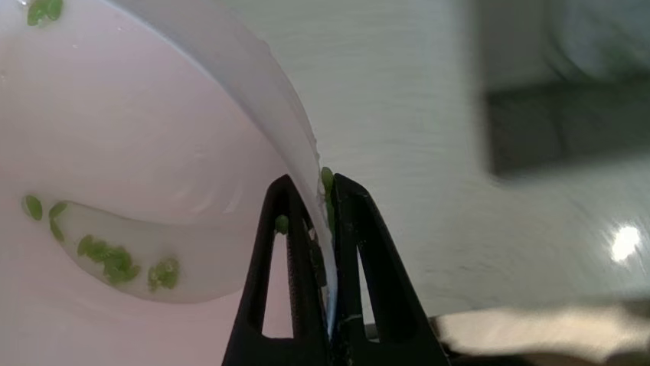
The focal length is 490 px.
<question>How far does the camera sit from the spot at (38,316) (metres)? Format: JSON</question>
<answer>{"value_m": 0.141}</answer>
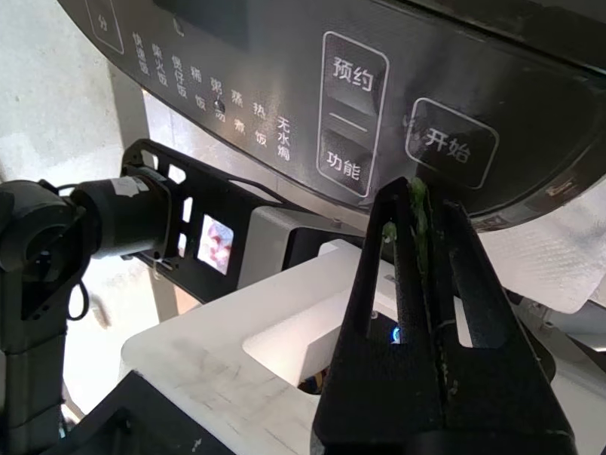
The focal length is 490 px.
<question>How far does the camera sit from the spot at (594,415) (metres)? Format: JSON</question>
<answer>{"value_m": 0.314}</answer>
